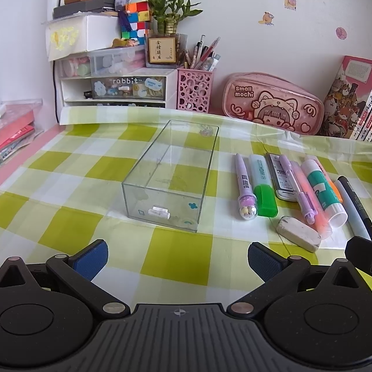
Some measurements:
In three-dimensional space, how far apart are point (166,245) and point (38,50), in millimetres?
650
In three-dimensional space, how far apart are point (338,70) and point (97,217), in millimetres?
593
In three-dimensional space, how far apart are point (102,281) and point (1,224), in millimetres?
155
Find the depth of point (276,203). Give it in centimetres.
23
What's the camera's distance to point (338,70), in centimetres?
38
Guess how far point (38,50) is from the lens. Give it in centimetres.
42
